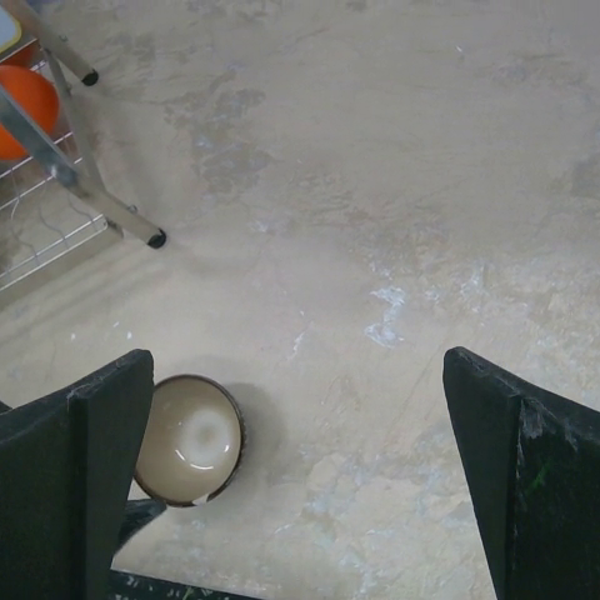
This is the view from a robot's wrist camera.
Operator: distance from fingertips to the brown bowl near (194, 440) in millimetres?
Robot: Approximately 369 millimeters.
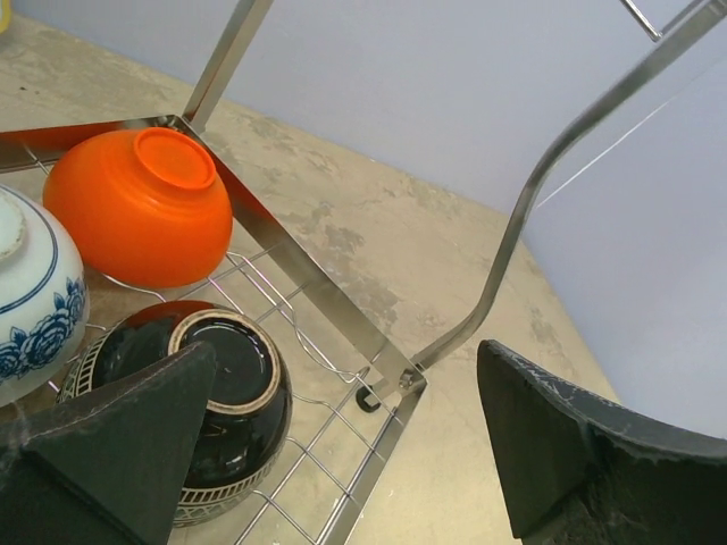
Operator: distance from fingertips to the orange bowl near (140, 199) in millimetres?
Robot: Approximately 166 millimeters.
